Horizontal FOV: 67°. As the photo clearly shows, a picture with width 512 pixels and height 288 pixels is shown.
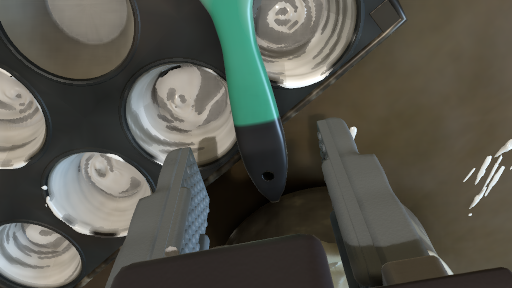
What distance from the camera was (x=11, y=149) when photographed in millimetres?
211

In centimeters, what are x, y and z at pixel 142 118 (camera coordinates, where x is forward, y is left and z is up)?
(20.4, 6.0, 1.4)

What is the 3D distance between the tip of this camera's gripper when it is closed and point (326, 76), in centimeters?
5.6

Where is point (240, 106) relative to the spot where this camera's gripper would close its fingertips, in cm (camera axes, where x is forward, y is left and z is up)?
(1.9, 0.9, 2.5)

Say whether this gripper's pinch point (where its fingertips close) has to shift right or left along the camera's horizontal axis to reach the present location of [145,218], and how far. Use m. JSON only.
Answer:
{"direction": "left", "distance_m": 0.035}

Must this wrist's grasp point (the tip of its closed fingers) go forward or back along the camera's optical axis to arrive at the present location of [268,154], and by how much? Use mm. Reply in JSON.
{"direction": "forward", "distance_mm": 31}

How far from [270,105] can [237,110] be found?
0.61 inches

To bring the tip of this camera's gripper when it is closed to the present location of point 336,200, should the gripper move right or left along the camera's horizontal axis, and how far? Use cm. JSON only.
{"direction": "right", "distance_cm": 2.1}

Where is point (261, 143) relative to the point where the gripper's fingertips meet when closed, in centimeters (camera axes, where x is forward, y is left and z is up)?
(2.8, -0.1, 0.8)

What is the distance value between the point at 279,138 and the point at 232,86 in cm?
3.4

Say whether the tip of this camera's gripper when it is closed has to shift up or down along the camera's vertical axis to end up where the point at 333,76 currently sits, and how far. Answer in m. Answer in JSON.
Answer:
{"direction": "up", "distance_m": 0.039}

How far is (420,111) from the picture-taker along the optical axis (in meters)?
0.225

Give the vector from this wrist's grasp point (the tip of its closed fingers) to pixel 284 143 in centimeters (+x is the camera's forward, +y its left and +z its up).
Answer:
(3.0, -1.2, 0.8)

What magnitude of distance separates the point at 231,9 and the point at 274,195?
9.8 cm

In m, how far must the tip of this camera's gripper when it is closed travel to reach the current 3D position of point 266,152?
0.031

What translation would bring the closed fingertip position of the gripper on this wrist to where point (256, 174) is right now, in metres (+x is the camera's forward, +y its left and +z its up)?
(0.038, 0.001, -0.008)

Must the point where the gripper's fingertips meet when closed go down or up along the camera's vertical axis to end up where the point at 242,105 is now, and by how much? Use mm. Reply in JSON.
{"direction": "up", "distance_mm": 25}

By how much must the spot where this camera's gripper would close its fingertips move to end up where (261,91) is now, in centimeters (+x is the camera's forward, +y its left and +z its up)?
(1.5, -0.1, 3.1)

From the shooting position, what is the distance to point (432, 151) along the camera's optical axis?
0.239 m

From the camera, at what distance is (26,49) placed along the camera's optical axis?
17.7 centimetres
